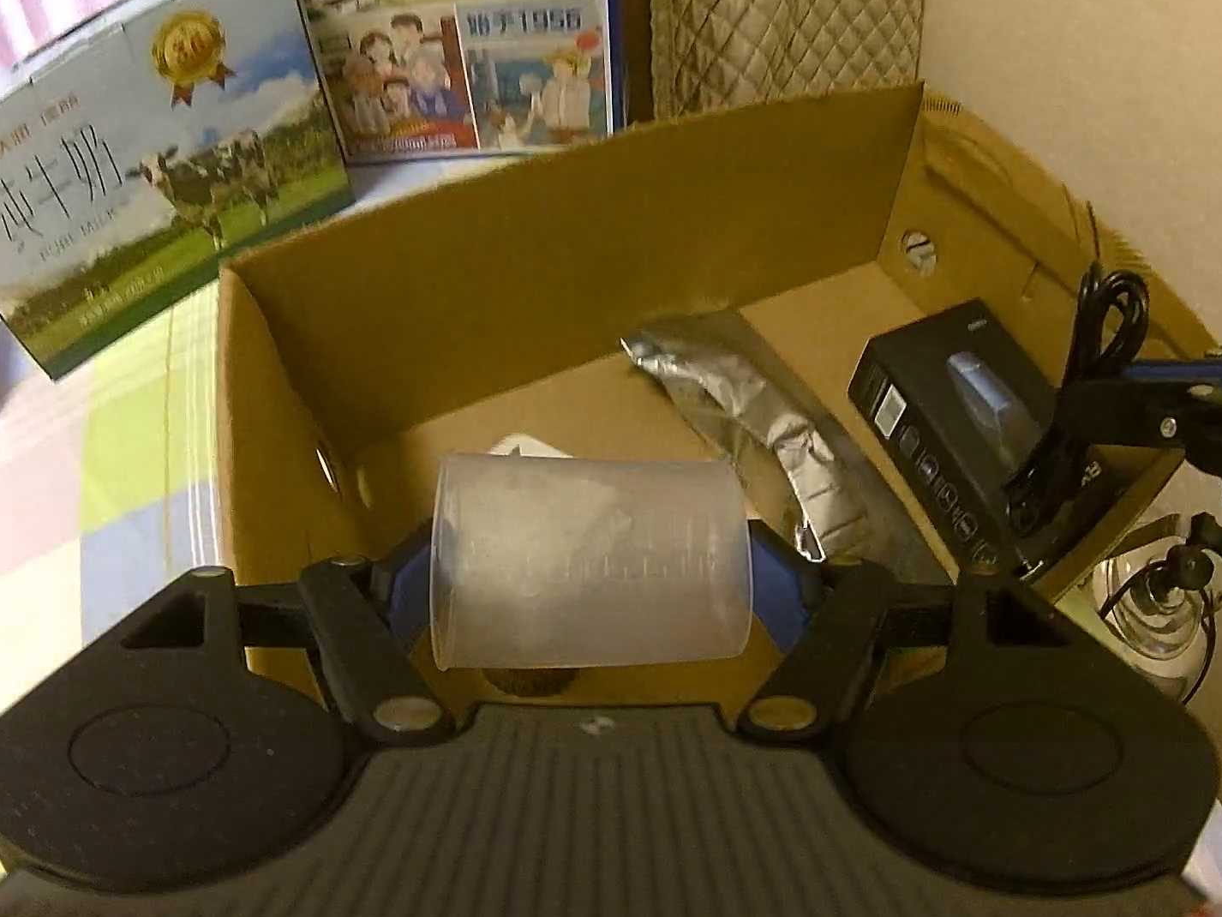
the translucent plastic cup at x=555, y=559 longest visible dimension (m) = 0.067
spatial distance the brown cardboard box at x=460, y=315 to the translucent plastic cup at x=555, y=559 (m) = 0.159
